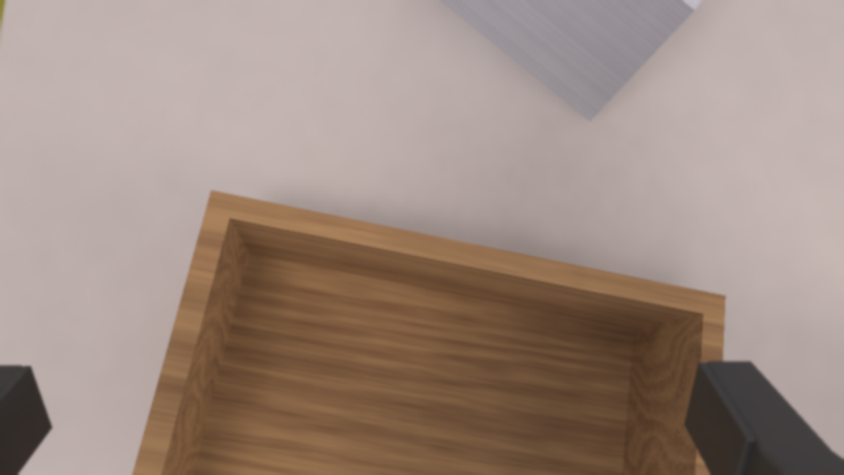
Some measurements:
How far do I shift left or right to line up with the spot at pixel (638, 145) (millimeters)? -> Right 99 millimeters
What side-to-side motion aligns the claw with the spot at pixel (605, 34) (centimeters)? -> Right 7.2 centimeters
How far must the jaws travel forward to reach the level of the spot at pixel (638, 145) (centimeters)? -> 16.6 centimeters
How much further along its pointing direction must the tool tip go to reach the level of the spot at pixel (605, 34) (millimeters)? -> 140 millimeters
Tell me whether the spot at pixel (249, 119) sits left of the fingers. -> Yes
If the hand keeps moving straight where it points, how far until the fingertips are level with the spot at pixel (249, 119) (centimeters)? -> 15.0 centimeters
